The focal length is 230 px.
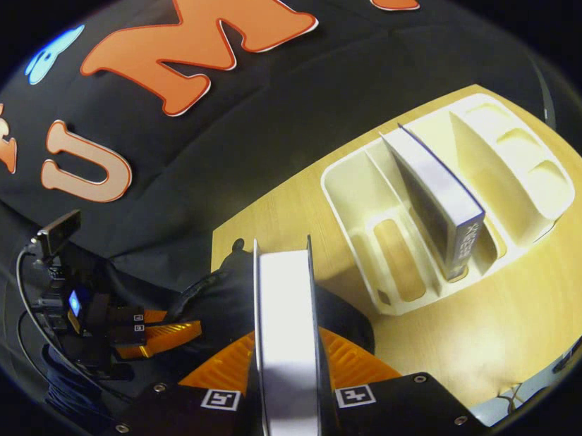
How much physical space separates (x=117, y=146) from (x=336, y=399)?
1.875 feet

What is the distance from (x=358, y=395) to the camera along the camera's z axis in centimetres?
5.6

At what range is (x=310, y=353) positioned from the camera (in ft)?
0.34

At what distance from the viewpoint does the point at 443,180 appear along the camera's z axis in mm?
182

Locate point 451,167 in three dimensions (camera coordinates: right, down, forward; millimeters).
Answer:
(304, -114, 342)

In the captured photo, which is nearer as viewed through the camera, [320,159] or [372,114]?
[372,114]

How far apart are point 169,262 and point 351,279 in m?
0.81

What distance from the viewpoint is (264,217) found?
0.66 metres

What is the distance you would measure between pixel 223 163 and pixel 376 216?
387 millimetres

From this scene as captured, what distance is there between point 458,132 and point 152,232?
2.906 feet

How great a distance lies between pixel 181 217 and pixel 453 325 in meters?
0.78

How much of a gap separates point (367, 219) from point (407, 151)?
0.23 metres

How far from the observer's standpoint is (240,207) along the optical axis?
729mm

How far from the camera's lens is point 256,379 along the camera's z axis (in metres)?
0.08

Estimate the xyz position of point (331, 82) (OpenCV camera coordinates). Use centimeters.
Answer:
(9.0, -33.1, 39.8)

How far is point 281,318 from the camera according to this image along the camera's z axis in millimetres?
118

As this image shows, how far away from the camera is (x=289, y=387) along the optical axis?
90mm

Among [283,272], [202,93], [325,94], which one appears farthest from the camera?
[325,94]

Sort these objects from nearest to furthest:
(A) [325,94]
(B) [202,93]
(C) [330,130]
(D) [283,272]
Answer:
(D) [283,272] → (B) [202,93] → (A) [325,94] → (C) [330,130]

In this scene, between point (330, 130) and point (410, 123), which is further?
point (330, 130)

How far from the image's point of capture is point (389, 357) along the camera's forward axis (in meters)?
0.30

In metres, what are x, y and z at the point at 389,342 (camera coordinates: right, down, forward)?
(0.177, 0.243, 0.315)

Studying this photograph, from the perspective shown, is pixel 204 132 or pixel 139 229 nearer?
pixel 204 132
